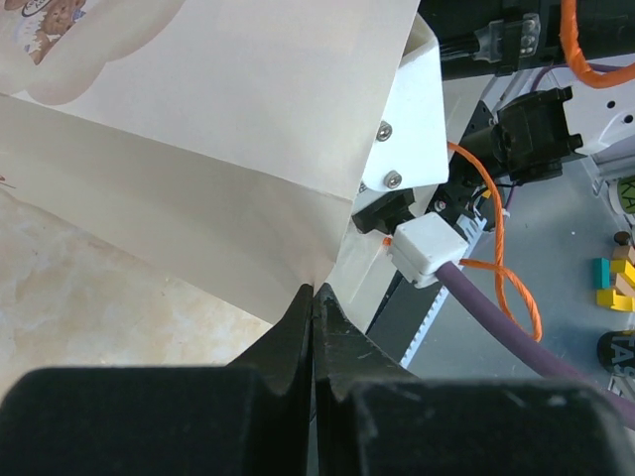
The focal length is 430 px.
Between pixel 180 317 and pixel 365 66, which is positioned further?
pixel 180 317

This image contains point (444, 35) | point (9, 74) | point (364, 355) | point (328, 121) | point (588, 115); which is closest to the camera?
point (364, 355)

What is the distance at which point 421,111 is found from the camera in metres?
0.12

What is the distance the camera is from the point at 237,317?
36.5 centimetres

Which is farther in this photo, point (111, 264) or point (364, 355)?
point (111, 264)

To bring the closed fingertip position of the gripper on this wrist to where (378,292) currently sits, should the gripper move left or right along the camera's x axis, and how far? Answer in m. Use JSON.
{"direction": "right", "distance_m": 0.064}

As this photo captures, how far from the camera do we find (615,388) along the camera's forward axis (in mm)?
700

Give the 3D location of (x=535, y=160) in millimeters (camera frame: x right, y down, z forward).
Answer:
(224, -80, 440)

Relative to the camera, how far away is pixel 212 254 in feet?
0.51

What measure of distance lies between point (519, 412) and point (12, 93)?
0.18 m

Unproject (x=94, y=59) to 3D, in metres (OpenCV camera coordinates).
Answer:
(-0.073, -0.058, 0.139)

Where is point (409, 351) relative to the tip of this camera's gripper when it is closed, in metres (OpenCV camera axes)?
(0.099, 0.102, 0.310)

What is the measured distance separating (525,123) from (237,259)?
39.5 centimetres

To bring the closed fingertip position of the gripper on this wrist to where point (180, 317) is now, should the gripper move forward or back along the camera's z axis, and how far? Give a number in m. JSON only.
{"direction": "forward", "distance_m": 0.188}

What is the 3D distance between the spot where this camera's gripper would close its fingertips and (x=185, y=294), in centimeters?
22.1

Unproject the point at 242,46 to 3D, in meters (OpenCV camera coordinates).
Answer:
(-0.021, -0.054, 0.120)

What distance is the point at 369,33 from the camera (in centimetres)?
11.1

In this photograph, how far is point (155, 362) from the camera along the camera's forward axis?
12.73 inches

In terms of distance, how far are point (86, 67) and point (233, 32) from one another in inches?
2.16

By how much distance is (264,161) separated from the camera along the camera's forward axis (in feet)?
0.36

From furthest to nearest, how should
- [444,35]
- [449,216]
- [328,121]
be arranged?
[449,216] → [444,35] → [328,121]

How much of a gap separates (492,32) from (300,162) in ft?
0.38

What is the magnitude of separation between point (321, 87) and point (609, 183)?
83.5 centimetres

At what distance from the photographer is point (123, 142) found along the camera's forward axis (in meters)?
0.13

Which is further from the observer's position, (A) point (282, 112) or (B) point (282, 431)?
(A) point (282, 112)

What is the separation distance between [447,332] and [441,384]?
1.641 feet

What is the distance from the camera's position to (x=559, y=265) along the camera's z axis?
2.138 ft
